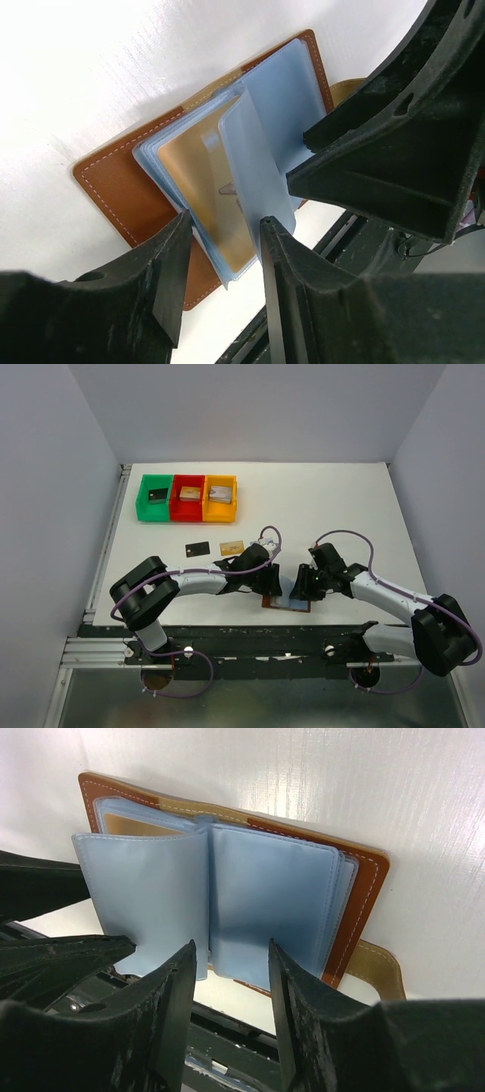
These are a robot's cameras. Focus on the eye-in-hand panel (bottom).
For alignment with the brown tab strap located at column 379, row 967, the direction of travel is right.
